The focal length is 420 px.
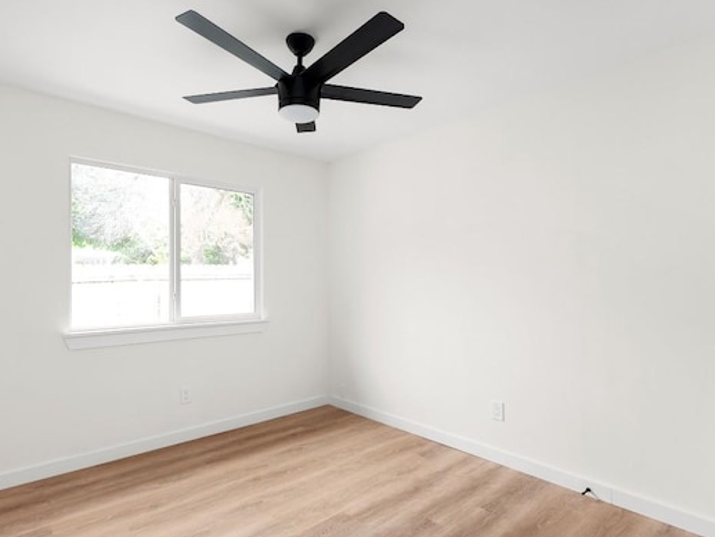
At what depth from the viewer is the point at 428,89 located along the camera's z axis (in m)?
2.67

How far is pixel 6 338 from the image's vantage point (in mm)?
2356

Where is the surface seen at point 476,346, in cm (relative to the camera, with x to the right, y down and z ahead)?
(83, 56, 307)

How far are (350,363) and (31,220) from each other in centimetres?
275

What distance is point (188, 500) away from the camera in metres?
2.30

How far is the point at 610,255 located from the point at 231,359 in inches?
109

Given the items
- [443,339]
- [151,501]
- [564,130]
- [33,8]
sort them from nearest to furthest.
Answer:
[33,8] → [151,501] → [564,130] → [443,339]

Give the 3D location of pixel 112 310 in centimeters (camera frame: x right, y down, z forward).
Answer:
(-175, 30, 287)

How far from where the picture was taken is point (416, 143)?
3.44 metres

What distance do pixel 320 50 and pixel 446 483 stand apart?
258 cm

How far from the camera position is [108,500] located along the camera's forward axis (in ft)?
7.42

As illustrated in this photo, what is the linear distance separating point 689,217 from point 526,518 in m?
1.74

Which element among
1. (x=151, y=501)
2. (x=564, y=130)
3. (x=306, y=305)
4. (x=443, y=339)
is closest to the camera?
(x=151, y=501)

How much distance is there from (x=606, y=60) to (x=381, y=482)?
2.72 meters

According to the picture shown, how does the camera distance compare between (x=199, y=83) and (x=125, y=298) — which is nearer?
(x=199, y=83)

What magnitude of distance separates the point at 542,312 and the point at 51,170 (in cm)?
325

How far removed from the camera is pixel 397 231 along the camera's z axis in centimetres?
359

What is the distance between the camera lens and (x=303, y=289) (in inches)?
158

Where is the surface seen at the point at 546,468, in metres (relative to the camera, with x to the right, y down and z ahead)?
(1.17, 1.25, 2.70)

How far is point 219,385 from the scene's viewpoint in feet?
11.0

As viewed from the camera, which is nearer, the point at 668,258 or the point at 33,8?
the point at 33,8

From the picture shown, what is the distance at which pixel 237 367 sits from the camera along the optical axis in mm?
3478
